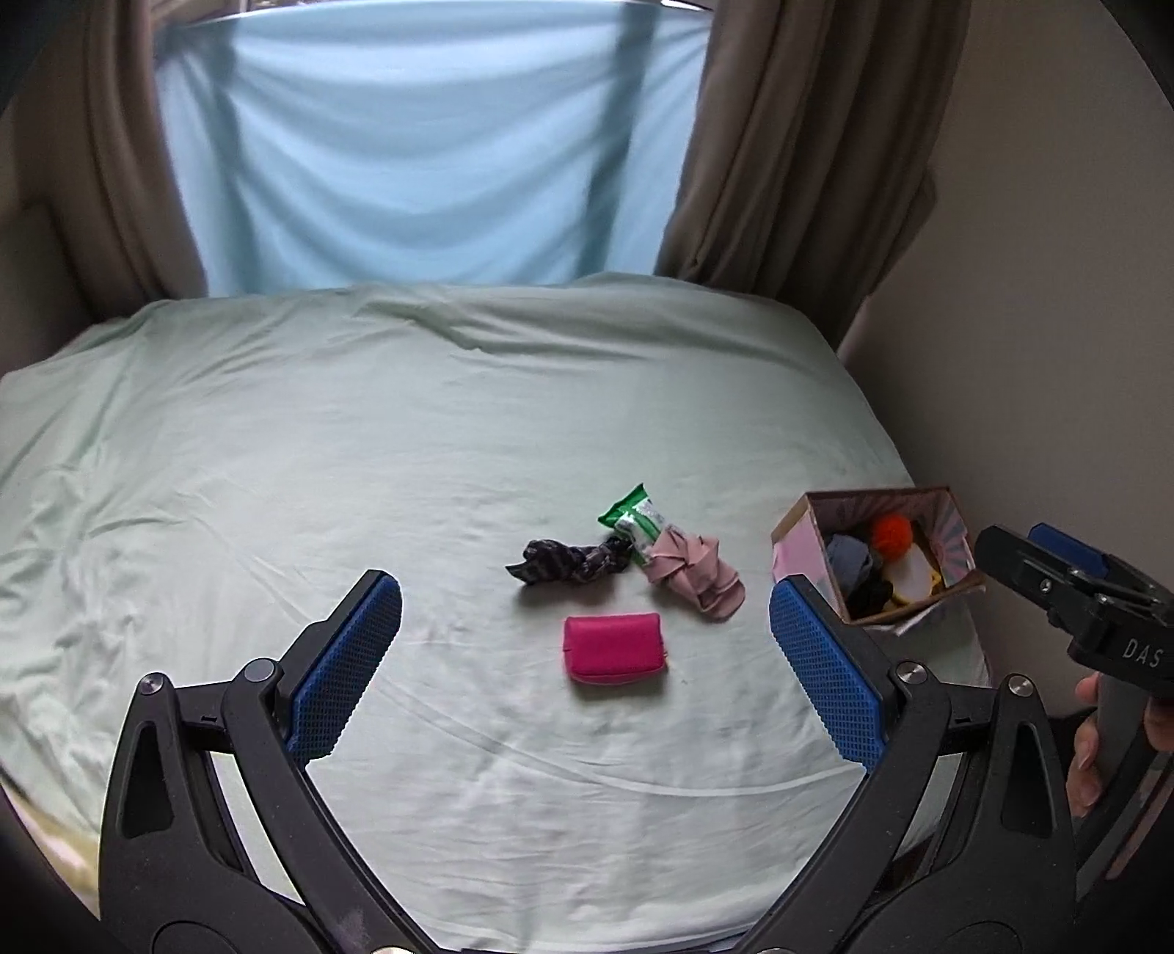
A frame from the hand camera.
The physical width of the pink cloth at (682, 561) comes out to 7.2 centimeters.
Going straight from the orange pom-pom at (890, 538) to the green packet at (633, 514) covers 35.7 centimeters.
